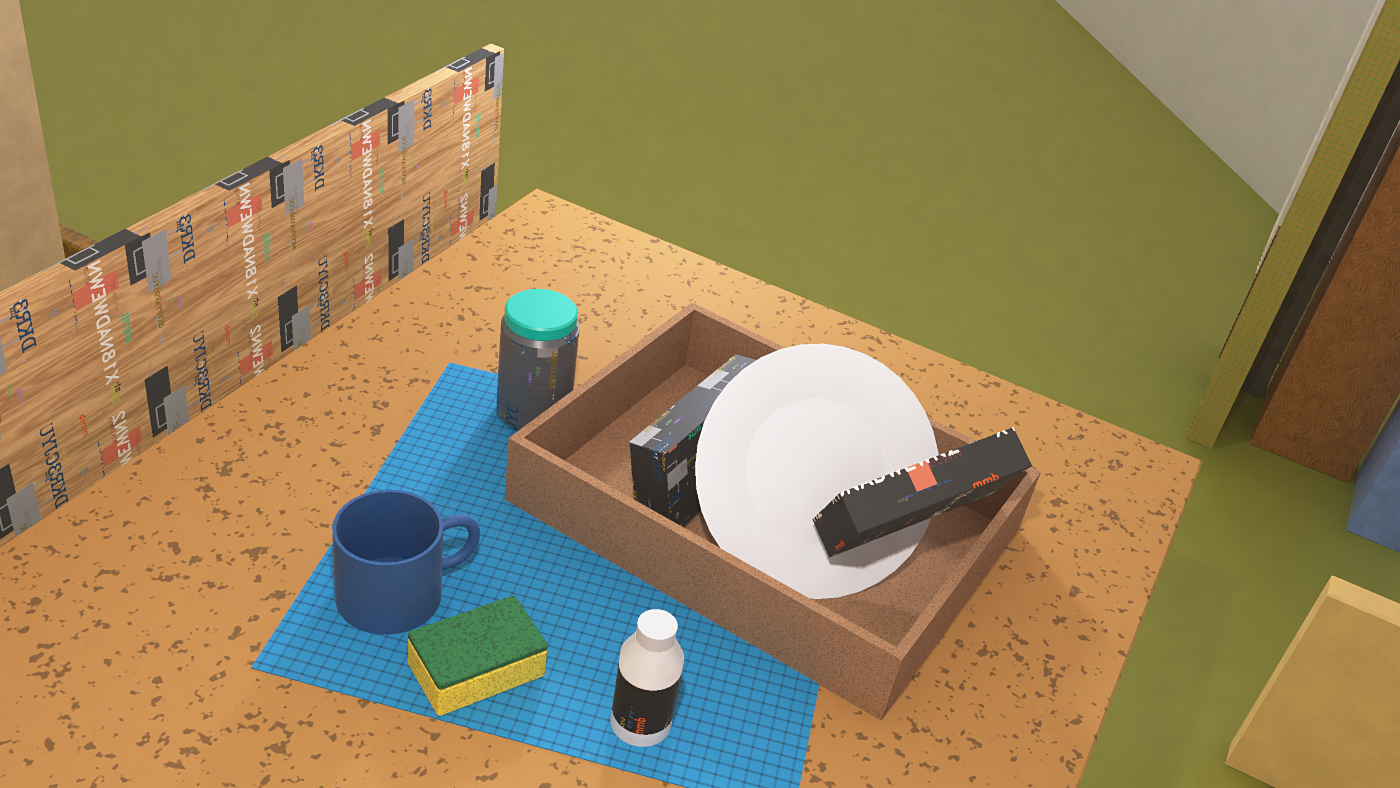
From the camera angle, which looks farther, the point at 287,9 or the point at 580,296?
the point at 287,9

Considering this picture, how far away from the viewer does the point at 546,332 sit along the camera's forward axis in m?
1.26

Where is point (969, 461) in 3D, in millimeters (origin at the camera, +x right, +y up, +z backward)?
(229, -57, -1144)

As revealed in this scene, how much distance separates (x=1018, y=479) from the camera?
1.28m

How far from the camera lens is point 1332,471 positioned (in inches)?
116.50

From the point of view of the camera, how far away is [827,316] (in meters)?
1.57

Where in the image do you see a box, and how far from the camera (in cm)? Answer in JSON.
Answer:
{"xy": [920, 491], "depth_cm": 112.8}

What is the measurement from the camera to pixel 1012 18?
16.098 ft

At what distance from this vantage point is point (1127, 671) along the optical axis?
7.955ft

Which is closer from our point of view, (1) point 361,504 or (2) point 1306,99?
(1) point 361,504

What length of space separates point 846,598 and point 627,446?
0.27 metres

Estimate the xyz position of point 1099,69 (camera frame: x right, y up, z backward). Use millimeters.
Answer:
(1375, 1117, -4637)

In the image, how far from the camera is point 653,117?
3892 millimetres

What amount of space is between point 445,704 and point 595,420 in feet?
1.20

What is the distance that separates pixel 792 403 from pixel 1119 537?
0.37 metres

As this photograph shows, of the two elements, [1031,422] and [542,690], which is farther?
[1031,422]

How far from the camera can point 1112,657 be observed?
120.3cm

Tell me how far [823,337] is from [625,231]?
0.30m

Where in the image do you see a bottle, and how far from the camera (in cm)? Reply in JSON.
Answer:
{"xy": [647, 681], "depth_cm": 100.9}
